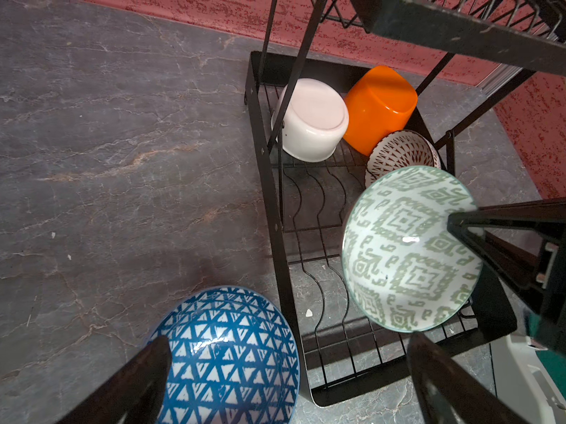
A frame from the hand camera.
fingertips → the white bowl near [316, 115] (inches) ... 11.1
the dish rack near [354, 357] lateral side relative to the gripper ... right
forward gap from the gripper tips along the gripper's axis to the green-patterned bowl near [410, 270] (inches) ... 4.4
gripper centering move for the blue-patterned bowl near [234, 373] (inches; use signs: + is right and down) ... -1.9, 5.2
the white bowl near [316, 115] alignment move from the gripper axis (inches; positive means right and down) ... 1.6, -2.0
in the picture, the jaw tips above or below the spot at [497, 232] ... below
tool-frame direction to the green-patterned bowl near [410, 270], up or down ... down
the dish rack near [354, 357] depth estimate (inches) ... 11.3
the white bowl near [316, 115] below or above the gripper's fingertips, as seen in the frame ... above
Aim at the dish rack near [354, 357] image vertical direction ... down
